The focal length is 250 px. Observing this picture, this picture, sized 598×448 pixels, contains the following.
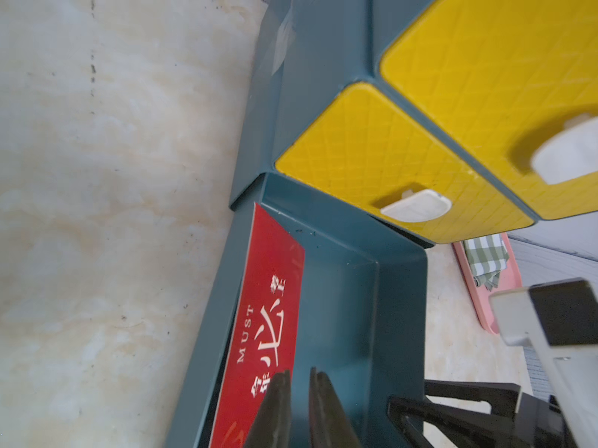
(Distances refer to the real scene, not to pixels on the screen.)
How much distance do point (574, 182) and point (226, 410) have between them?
205 millimetres

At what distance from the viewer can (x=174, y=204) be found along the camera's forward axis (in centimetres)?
18.3

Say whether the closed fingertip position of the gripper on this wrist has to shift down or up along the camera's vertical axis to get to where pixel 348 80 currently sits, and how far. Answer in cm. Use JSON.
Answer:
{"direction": "up", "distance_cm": 10.4}

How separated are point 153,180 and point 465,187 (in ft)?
0.659

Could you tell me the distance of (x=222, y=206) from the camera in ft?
0.670

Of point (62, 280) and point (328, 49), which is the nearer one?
point (328, 49)

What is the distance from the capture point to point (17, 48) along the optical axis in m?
0.152

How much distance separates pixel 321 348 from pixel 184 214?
0.156 metres

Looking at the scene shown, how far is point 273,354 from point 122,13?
10.16 inches

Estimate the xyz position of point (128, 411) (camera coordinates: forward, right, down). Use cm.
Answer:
(14.0, -10.1, 10.4)

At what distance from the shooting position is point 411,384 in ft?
0.690

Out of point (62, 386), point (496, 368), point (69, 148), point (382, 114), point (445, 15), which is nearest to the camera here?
point (445, 15)

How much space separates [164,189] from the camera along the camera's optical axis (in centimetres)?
18.1

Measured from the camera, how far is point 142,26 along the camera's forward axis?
0.201 metres

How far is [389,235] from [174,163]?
0.191 meters

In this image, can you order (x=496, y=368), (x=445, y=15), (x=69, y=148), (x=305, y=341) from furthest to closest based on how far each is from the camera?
1. (x=496, y=368)
2. (x=305, y=341)
3. (x=69, y=148)
4. (x=445, y=15)

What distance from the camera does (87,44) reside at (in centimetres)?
17.5

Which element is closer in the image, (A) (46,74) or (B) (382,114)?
(B) (382,114)

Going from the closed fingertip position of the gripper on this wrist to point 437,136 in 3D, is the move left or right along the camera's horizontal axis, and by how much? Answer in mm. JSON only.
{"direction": "right", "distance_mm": 63}

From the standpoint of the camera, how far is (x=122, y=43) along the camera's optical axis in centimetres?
18.9

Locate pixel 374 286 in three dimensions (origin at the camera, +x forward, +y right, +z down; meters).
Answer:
(0.274, 0.082, 0.065)

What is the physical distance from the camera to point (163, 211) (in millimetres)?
178

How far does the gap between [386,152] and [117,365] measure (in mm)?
189

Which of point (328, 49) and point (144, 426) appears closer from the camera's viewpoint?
point (328, 49)

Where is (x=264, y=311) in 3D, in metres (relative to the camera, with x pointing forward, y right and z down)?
(0.148, -0.021, 0.049)

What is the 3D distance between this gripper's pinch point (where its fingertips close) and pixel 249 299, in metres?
0.055

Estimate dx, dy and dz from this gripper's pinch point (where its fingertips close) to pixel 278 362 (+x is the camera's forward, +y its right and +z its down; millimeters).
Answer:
(60, -10, 26)
